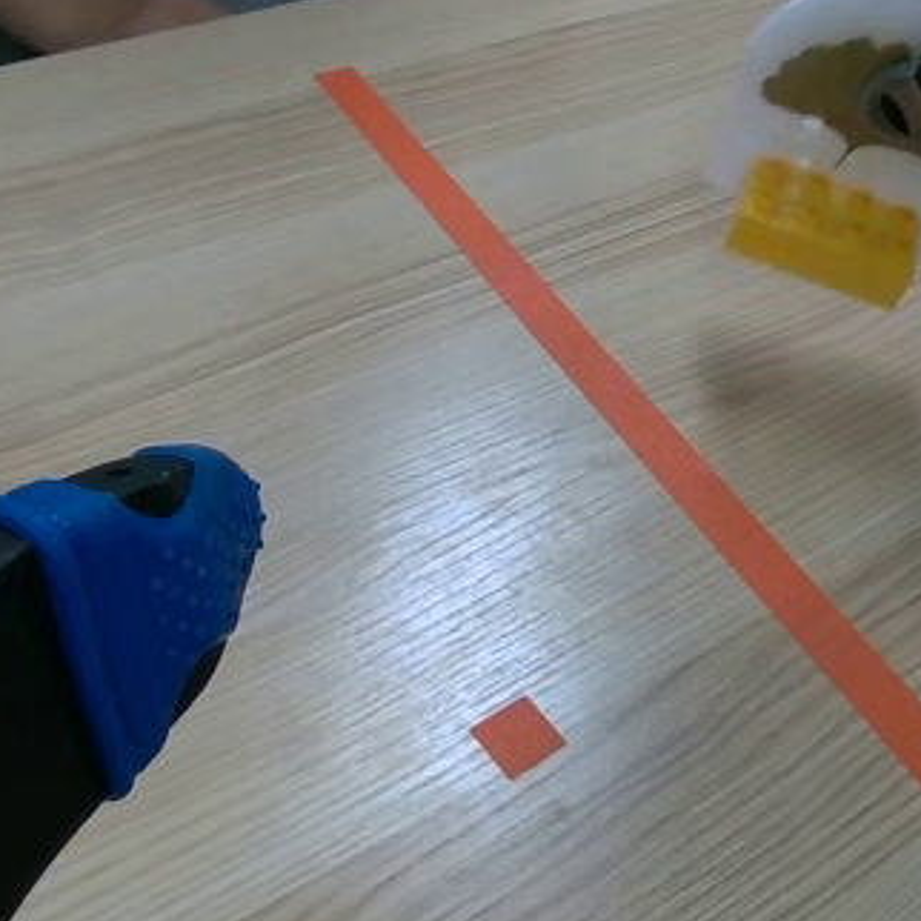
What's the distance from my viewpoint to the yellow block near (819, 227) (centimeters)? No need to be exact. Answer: 38cm
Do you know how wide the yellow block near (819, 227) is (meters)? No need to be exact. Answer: 0.03m
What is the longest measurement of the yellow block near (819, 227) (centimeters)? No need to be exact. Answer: 6cm
